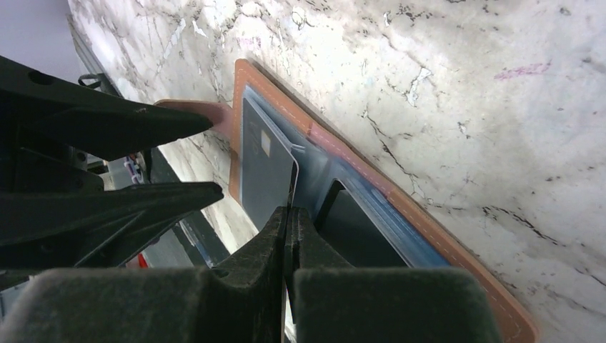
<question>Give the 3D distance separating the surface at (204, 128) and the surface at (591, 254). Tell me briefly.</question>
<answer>Roughly 175 millimetres in a straight line.</answer>
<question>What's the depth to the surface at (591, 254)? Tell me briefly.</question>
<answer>Roughly 74 millimetres from the viewpoint.</answer>
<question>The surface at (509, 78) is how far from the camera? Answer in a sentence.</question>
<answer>I'd estimate 75 millimetres.</answer>
